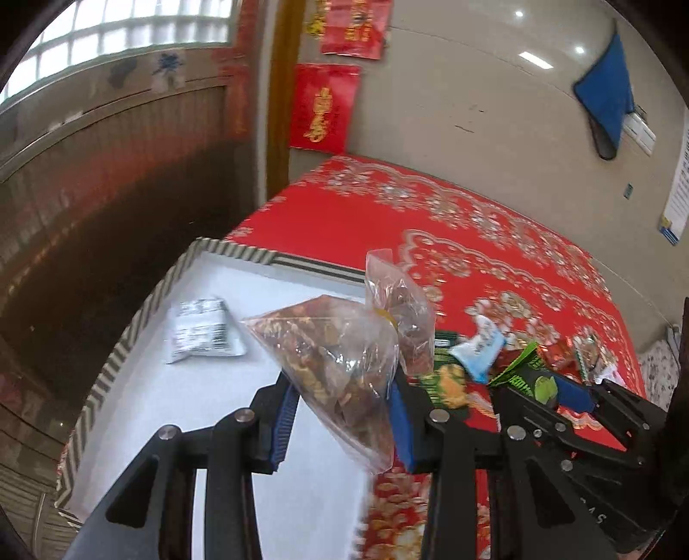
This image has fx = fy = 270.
What's the depth of the spot at pixel (183, 306) in this frame? Round it.

8 in

Could you figure out which of the spot at pixel (199, 448) and the spot at pixel (186, 395) is farther away?

The spot at pixel (186, 395)

What distance separates the spot at pixel (117, 366) from the camera? Round it.

6 in

what is distance of the spot at pixel (359, 450) to the camera
Round it.

4 in

what is distance of the spot at pixel (323, 206) to the camera
Round it.

16 in

Judge whether the spot at pixel (203, 145) lies more than 40 in away from the camera.

No

Give me the direct distance from the spot at pixel (323, 206) to the spot at pixel (203, 145). Round it.

12 in

